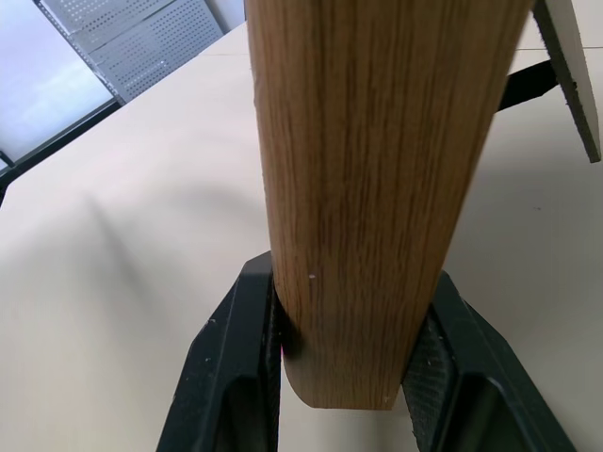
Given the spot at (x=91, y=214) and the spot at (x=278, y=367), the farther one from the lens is the spot at (x=91, y=214).
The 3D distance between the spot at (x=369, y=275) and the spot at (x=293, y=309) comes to 0.016 meters.
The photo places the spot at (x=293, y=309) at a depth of 0.065 meters.
